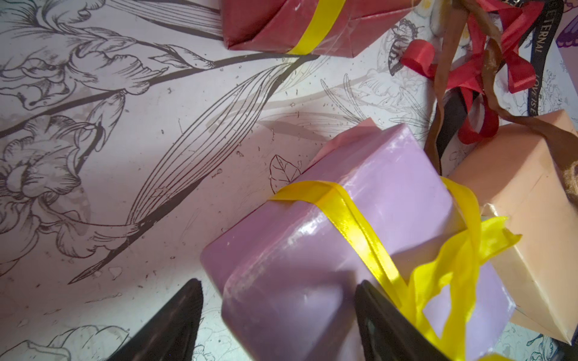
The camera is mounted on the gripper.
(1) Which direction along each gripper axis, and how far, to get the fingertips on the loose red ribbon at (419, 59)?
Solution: Right: 15.2 cm, up: 9.6 cm and forward: 18.6 cm.
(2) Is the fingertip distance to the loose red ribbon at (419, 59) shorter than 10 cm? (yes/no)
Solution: No.
